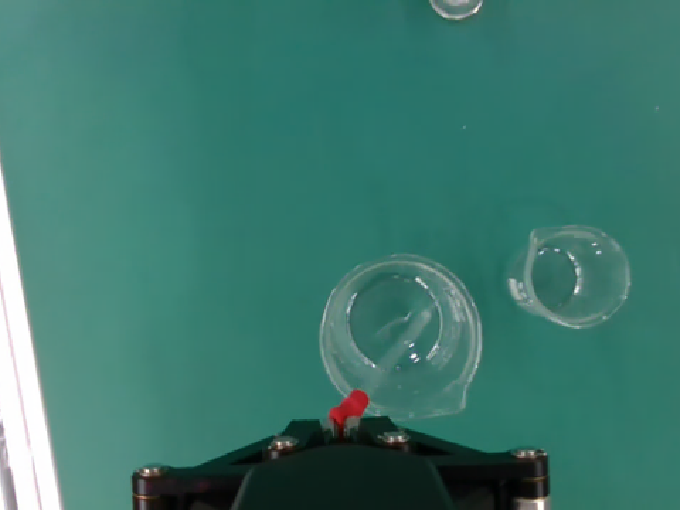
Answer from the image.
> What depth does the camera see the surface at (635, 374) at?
around 18.0 in
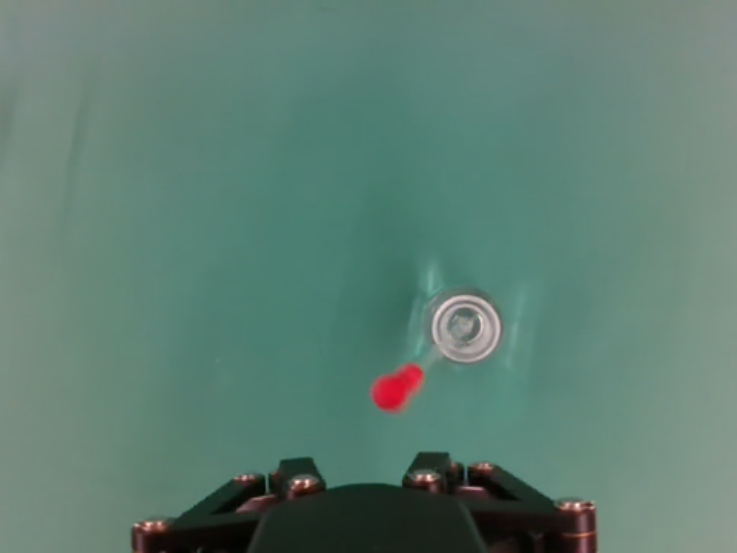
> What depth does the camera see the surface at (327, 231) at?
around 17.9 in
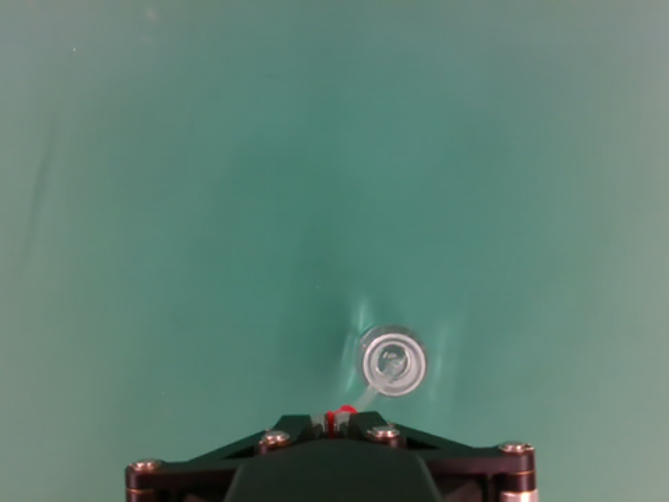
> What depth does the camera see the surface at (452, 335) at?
around 17.4 in
